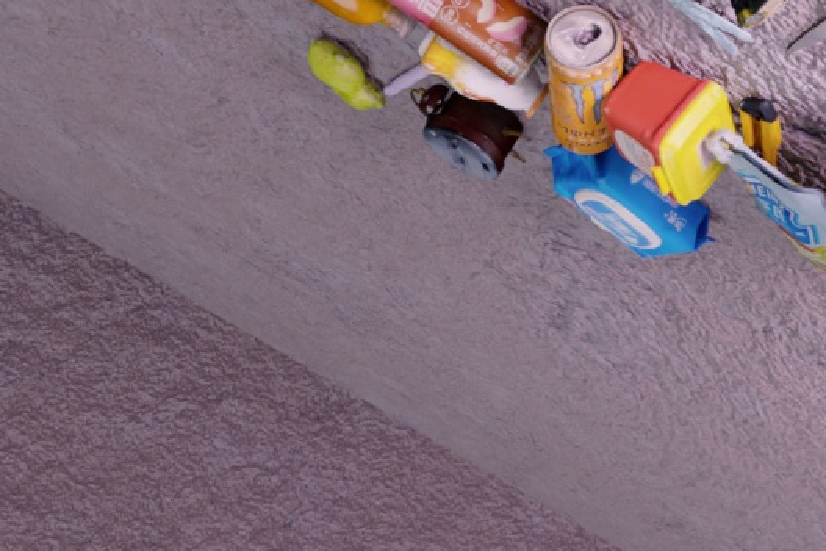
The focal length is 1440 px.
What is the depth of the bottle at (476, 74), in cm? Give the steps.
Edge pixels: (416, 49), (544, 100)
Physical size ≈ 11.3 cm
Size in the image = sqrt((544 - 416)^2 + (100 - 49)^2) = 138 px
Depth = focal length * physical size / size in the image = 1440 * 11.3 / 138 = 117.9 cm
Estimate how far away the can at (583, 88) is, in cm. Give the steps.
Edge pixels: (583, 3), (583, 155)
Physical size ≈ 11.7 cm
Size in the image = 155 - 3 = 152 px
Depth = focal length * physical size / size in the image = 1440 * 11.7 / 152 = 110.8 cm
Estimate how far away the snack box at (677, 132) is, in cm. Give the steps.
Edge pixels: (623, 76), (721, 172)
Physical size ≈ 10.4 cm
Size in the image = sqrt((721 - 623)^2 + (172 - 76)^2) = 137 px
Depth = focal length * physical size / size in the image = 1440 * 10.4 / 137 = 109.3 cm
